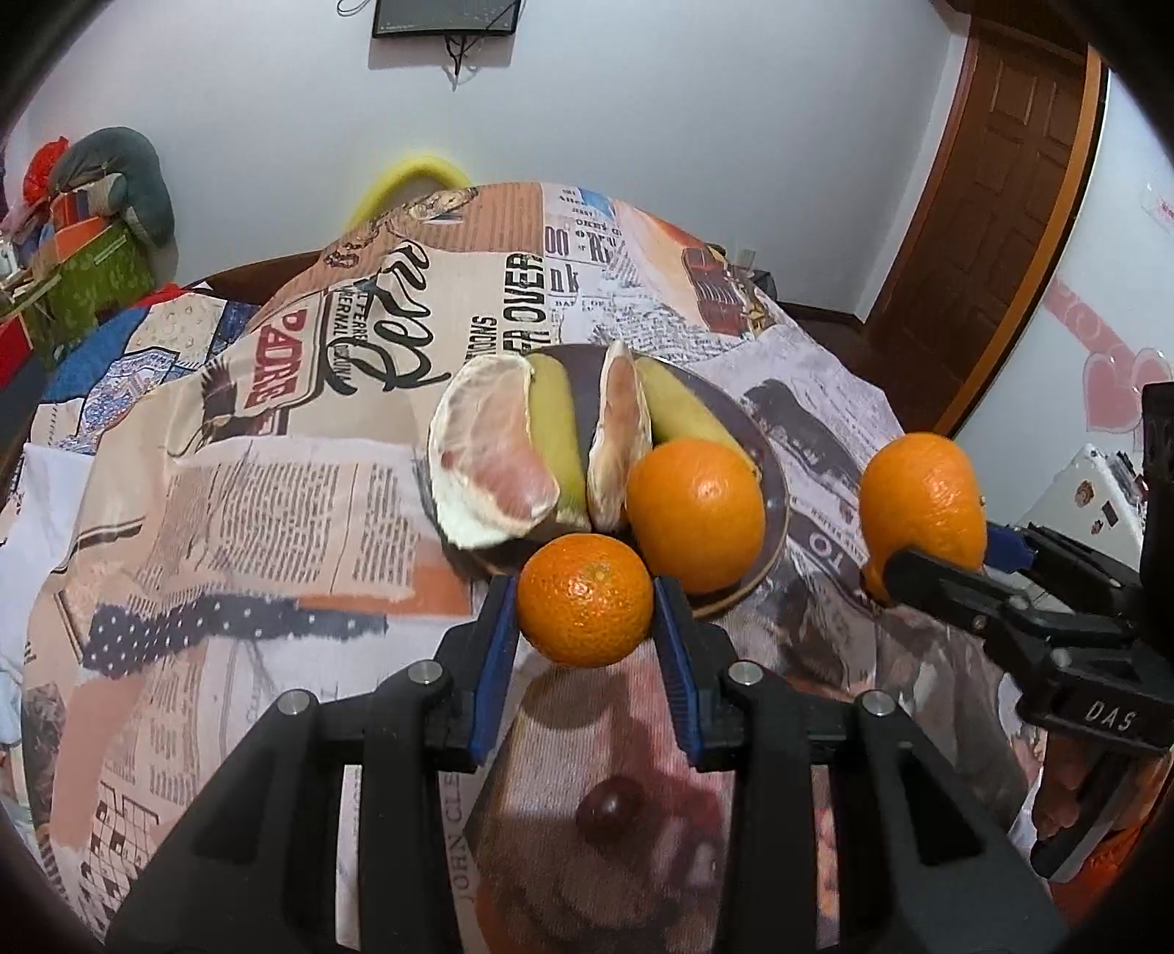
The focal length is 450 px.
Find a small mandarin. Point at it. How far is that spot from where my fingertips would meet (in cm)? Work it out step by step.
Where the fingertips would meet: pixel (587, 591), depth ≈ 13.1 cm
Small mandarin: pixel (585, 600), depth ≈ 10.3 cm
Forward = object depth − fingertip depth = 10.3 − 13.1 = -2.8 cm
Right of the fingertips ≈ 0.0 cm
Down from the fingertips ≈ -0.5 cm
Total distance = √(forward² + right² + down²) = √((-2.8)² + 0.0² + (-0.5)²) = 2.8 cm
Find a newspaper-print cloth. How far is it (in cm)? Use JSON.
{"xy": [294, 478], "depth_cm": 19.2}
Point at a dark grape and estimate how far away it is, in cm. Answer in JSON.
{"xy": [607, 806], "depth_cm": 12.2}
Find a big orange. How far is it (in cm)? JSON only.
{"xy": [695, 514], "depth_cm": 16.5}
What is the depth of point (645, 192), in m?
1.342
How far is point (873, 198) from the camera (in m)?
1.500
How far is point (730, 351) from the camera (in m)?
0.390
